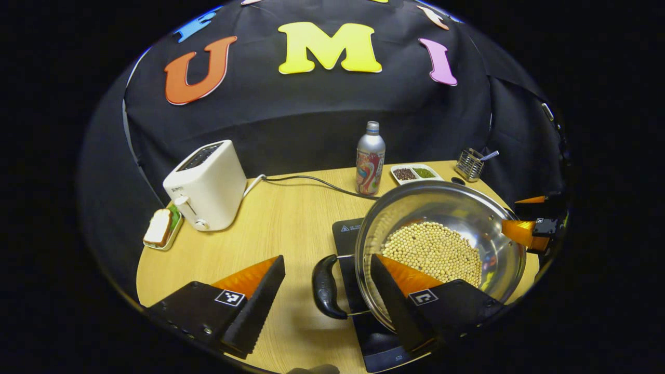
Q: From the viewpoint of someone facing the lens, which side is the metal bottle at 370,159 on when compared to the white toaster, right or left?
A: left
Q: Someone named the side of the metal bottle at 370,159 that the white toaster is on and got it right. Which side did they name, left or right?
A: left
